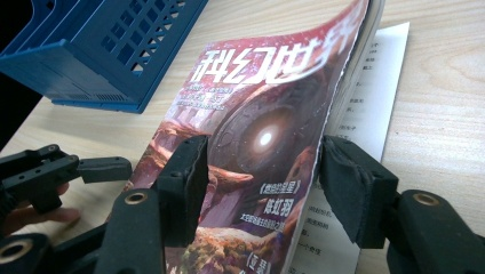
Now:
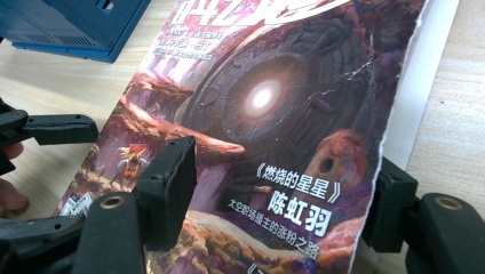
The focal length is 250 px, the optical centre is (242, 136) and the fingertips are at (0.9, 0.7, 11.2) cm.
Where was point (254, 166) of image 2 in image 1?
[258, 187]
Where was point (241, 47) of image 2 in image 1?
[249, 100]
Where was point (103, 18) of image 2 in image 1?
[136, 79]
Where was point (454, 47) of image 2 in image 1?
[402, 93]
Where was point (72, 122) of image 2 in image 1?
[113, 163]
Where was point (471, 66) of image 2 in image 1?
[414, 106]
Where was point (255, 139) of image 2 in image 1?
[260, 168]
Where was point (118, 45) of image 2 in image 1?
[145, 99]
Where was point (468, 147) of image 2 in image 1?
[417, 165]
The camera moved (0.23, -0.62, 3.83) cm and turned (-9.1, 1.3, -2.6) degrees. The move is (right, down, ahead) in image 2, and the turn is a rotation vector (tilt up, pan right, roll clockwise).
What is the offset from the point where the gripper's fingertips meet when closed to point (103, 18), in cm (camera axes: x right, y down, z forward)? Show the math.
In image 1: (136, 79)
Lens distortion: small
Without the rotation = (136, 79) rotated by (9.1, -1.3, 2.6) degrees = (127, 29)
Shift in x = 127 - 103 = 24 px
Pixels from centre = 127 - 242 = -115 px
Depth = (focal length · move right - pixels from centre · move ahead) / shift = (250 · 0.23 - (-115) · 3.83) / 24 = (57.5 - (-440.45)) / 24 = 497.95 / 24 = 20.7 cm
Right of the camera ≈ -11.6 cm
Down from the camera ≈ -10.0 cm
Offset = (right, down, depth) - fingertips = (-11.6, -10.0, 20.7) - (0.9, 0.7, 11.2) = (-12.5, -10.7, 9.5) cm
Between the fingers? no
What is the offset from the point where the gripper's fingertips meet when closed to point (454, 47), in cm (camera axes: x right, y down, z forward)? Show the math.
In image 1: (402, 93)
Lens distortion: small
Without the rotation = (402, 93) rotated by (9.1, -1.3, 2.6) degrees = (403, 59)
Shift in x = 403 - 454 = -51 px
Pixels from centre = 403 - 242 = 161 px
Depth = (focal length · move right - pixels from centre · move ahead) / shift = (250 · 0.23 - 161 · 3.83) / (-51) = (57.5 - 616.63) / (-51) = -559.13 / (-51) = 11.0 cm
Right of the camera ≈ 9.5 cm
Down from the camera ≈ -4.0 cm
Offset = (right, down, depth) - fingertips = (9.5, -4.0, 11.0) - (0.9, 0.7, 11.2) = (8.6, -4.7, -0.2) cm
Between the fingers? no
